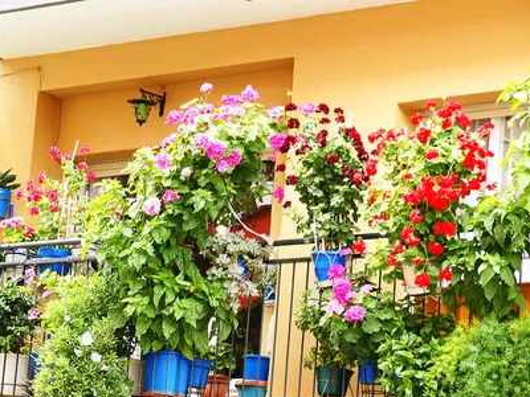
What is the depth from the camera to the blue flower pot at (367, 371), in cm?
984.4
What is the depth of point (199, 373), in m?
9.98
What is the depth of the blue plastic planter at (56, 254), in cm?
1134.4
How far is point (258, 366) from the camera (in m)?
10.73
